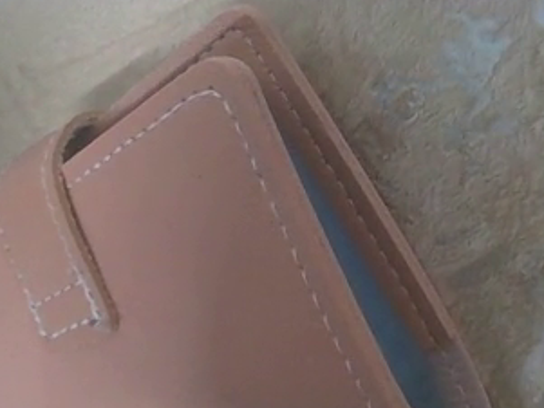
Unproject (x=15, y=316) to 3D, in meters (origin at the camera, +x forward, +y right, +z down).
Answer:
(0.126, -0.046, 0.020)

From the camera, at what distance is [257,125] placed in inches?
3.36

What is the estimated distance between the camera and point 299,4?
0.360 feet

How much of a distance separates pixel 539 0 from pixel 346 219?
0.036 meters

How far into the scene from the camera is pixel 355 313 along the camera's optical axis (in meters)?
0.085

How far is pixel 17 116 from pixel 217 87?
0.088m

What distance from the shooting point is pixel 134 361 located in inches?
4.27

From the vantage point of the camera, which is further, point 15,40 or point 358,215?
point 15,40

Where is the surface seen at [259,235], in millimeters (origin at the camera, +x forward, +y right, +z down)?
(89, -2, 4)

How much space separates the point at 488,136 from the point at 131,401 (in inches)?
2.66

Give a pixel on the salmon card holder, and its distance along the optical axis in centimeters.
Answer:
[221,342], 9.6 centimeters

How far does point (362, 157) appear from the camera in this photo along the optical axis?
4.29 inches

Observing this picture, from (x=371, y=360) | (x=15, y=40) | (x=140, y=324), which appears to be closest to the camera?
(x=371, y=360)

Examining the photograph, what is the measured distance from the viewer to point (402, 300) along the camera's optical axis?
0.099 m

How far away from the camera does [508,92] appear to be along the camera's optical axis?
0.307 ft

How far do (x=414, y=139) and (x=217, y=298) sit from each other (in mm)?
36

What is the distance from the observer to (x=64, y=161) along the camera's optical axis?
4.44 inches
